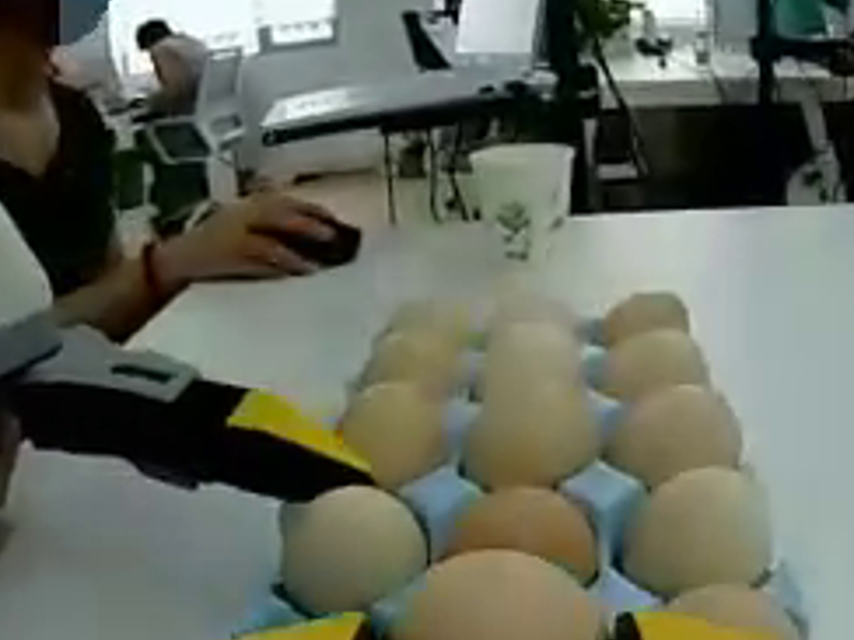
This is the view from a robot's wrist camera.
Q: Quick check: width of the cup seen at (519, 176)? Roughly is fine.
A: Roughly 60 mm.
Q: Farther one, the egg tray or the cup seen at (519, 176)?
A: The cup.
